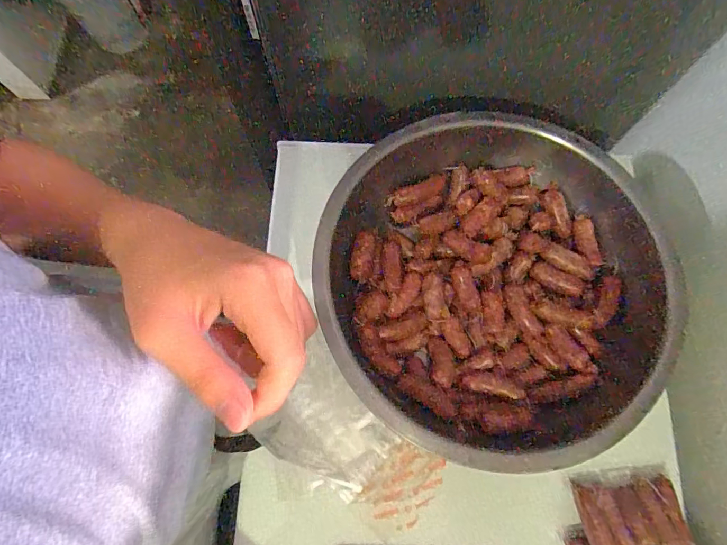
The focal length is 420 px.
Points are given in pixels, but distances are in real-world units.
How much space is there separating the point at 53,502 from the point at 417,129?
54.3cm

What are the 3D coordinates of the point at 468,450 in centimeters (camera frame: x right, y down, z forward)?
(11.8, 19.8, 47.1)

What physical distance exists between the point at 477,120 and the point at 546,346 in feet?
1.081

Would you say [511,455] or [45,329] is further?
[511,455]

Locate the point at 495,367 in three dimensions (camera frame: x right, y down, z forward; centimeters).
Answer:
(18.2, 13.0, 57.9)

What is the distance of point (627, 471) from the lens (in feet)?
1.877

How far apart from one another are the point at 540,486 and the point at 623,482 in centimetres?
10.6

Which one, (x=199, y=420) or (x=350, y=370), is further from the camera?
(x=350, y=370)

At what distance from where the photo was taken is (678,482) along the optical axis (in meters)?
0.563

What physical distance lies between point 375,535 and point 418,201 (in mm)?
471

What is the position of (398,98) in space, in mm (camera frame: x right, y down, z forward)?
(44, -222, 531)

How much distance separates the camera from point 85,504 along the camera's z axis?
252 mm

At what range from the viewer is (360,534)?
563 millimetres

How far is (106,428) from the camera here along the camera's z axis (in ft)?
0.872

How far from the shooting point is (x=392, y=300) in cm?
59.7

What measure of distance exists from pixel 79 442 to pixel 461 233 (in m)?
0.512

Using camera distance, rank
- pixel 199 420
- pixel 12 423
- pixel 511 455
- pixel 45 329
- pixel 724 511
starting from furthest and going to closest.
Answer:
pixel 724 511, pixel 511 455, pixel 199 420, pixel 45 329, pixel 12 423

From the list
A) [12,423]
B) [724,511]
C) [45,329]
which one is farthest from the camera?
[724,511]

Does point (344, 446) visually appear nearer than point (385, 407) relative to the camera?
No

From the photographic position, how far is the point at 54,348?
8.96 inches

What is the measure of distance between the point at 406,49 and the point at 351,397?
45.7 centimetres

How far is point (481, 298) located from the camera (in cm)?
60.3

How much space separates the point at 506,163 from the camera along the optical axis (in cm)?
62.7
